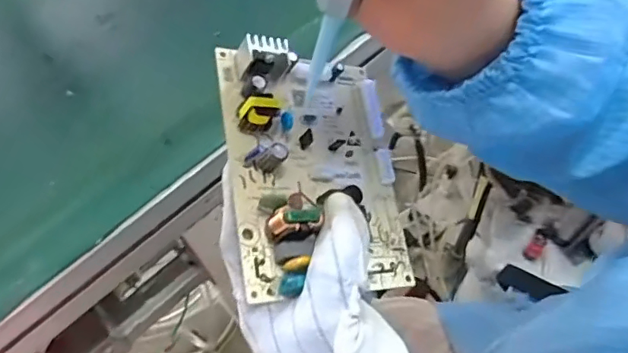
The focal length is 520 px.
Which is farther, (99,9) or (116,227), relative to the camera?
(99,9)

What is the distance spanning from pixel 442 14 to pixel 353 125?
0.355ft

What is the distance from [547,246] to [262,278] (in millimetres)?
543

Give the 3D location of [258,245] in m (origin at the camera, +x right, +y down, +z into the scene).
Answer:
(-0.027, 0.034, 0.256)

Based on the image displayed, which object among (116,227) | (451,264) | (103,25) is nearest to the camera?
(116,227)

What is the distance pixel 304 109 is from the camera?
0.30 meters

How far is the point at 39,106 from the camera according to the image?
449 millimetres

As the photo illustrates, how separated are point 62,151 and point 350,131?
0.818 feet

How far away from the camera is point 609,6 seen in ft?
0.73

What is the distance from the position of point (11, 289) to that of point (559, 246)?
617mm

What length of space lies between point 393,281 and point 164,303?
29.5 cm

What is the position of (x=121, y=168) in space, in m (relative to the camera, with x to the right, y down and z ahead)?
(-0.151, -0.006, 0.408)

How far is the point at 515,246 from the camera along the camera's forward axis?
0.69 meters

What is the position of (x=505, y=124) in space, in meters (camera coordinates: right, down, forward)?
(0.087, -0.024, 0.236)

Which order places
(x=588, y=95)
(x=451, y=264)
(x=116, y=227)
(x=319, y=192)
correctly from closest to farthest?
(x=588, y=95) < (x=319, y=192) < (x=116, y=227) < (x=451, y=264)

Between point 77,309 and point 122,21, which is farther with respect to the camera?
point 122,21

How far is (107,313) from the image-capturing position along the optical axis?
48.1 cm

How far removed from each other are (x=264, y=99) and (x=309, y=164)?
0.05 m

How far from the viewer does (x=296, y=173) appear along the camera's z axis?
28.1 centimetres

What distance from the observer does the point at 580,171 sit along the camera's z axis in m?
0.30

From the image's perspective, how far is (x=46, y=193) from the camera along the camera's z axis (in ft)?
1.30

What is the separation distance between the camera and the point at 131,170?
406 millimetres
